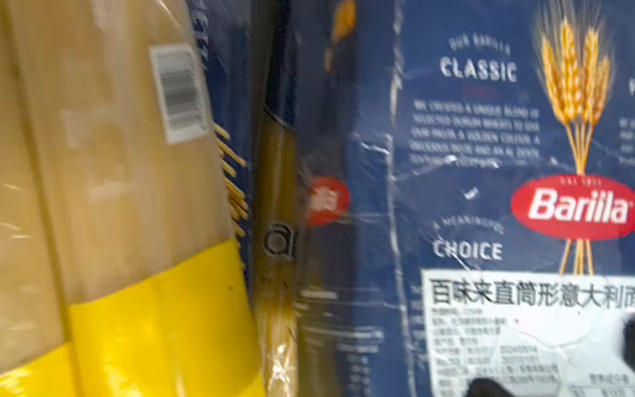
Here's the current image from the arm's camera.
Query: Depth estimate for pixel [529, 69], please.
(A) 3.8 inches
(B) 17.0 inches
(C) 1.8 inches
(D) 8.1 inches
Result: (D)
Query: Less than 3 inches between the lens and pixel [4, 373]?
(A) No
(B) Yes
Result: (A)
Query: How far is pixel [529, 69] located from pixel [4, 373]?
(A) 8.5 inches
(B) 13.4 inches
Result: (A)
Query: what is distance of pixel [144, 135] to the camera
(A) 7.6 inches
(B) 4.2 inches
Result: (A)
